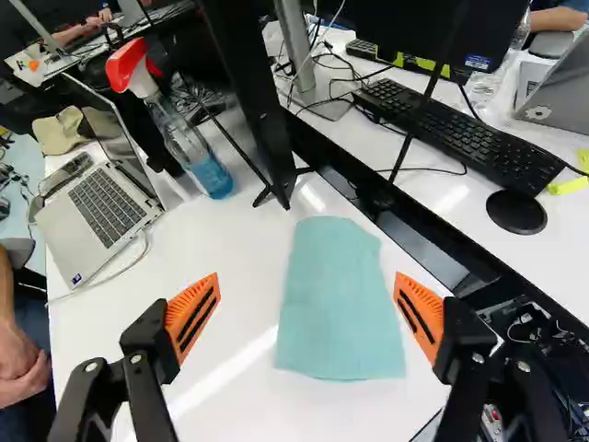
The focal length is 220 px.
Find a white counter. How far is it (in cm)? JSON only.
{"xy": [230, 239], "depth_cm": 43.1}
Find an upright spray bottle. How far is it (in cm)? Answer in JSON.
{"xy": [199, 157], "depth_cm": 39.9}
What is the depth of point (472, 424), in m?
0.077
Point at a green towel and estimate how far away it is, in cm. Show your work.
Position in the image: (337, 305)
Opposite edges: (337, 382), (355, 223)
Size in pixels = √((355 - 337)² + (382 - 223)²) = 160 px
Real size ≈ 23.1 cm
Distance = focal length · real size / size in pixels = 220 · 23.1 / 160 = 31.8 cm
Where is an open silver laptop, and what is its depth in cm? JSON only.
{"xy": [104, 203], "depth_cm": 51.7}
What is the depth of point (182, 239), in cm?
44.8
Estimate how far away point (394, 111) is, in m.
0.492
